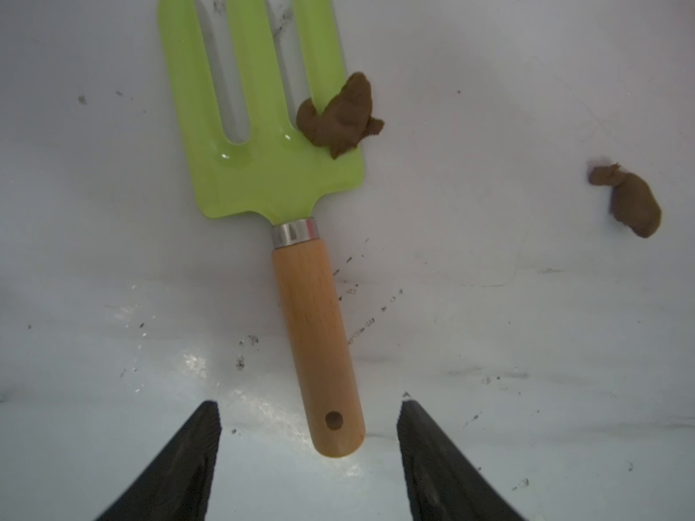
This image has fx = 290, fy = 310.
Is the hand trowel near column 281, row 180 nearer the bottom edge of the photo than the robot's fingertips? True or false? false
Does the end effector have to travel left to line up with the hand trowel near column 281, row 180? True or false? true
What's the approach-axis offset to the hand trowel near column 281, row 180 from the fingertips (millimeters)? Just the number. 55
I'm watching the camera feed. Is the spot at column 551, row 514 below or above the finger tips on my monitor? below
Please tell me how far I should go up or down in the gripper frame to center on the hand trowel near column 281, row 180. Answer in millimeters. up by 60
